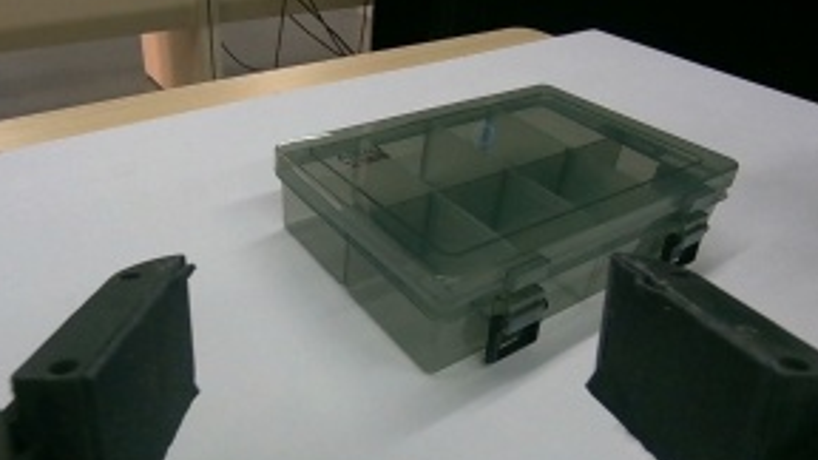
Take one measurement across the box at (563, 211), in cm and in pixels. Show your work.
Real span ≈ 20.8 cm
Opposite edges: (323, 266), (736, 172)
Span in the image = √((736 - 323)² + (266 - 172)²) = 424 px
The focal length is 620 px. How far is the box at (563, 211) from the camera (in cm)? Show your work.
Depth = focal length × real span / span in the image = 620 × 20.8 / 424 = 30.4 cm
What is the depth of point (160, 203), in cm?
34.7
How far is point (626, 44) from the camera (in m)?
0.651
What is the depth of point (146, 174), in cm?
37.1
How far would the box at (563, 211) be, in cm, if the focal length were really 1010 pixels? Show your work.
Depth = focal length × real span / span in the image = 1010 × 20.8 / 424 = 49.5 cm
